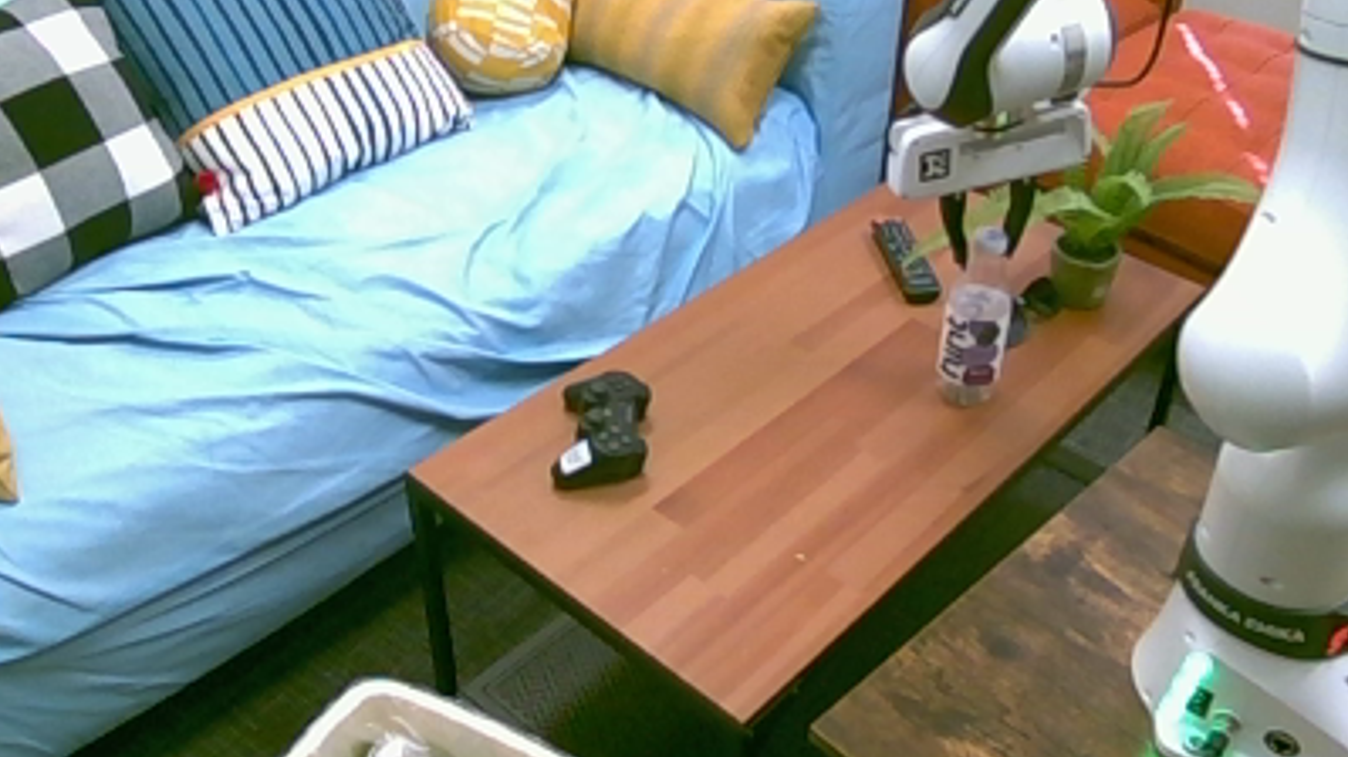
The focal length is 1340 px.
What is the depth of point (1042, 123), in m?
1.27
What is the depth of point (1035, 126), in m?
1.27
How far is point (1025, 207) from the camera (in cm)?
132.4
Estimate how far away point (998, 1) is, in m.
1.00
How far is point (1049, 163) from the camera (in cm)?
129.2
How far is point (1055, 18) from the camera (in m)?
1.09
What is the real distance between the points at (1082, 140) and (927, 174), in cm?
15.7
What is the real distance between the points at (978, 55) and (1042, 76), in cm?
8.1
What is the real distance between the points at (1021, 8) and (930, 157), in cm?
27.8
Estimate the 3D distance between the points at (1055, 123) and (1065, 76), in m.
0.18
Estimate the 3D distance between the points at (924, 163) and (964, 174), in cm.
4.5
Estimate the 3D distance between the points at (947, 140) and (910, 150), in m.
0.04
